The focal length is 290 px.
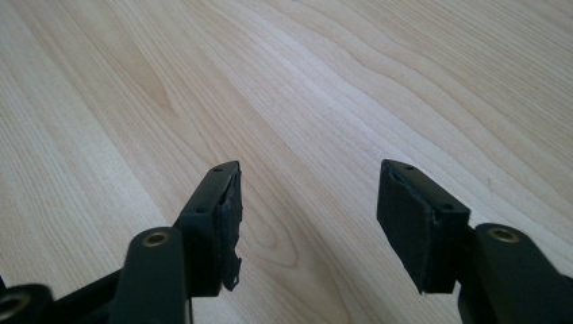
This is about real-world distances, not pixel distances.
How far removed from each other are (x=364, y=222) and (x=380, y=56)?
10.4 centimetres

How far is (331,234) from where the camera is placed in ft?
0.49

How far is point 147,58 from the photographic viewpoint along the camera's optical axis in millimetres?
191

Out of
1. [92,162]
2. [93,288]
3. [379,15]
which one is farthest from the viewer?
[379,15]

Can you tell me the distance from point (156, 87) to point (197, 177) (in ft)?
0.22

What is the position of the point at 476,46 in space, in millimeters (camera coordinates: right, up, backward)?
(118, 72, -181)

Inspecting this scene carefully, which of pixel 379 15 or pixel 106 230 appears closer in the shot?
pixel 106 230

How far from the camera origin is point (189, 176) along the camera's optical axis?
16.2cm

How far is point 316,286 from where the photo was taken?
14.0cm

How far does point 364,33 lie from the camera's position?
0.19 metres

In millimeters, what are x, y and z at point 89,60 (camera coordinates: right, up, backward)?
(-130, 68, -194)

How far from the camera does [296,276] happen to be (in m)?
0.14

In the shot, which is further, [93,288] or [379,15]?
[379,15]

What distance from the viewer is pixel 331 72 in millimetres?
180

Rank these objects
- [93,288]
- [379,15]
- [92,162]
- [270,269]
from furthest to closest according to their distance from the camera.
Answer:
[379,15] → [92,162] → [270,269] → [93,288]

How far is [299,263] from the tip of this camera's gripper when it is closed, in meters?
0.05

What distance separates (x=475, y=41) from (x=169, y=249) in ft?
0.69

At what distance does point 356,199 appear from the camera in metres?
0.15

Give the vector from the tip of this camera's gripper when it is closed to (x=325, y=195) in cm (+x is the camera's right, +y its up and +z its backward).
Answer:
(1.2, -1.1, -4.3)

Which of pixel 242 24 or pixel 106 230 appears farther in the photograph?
pixel 242 24

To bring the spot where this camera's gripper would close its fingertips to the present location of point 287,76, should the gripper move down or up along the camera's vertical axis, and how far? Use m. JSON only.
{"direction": "up", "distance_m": 0.059}

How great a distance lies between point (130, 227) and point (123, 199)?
17 millimetres

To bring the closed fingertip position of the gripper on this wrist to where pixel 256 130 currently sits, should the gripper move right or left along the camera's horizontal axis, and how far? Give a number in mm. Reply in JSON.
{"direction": "left", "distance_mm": 26}

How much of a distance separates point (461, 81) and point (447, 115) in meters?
0.03

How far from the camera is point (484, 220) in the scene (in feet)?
0.48

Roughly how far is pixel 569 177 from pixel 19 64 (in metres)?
0.34

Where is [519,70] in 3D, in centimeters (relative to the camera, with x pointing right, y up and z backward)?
(13.9, 5.4, -17.4)
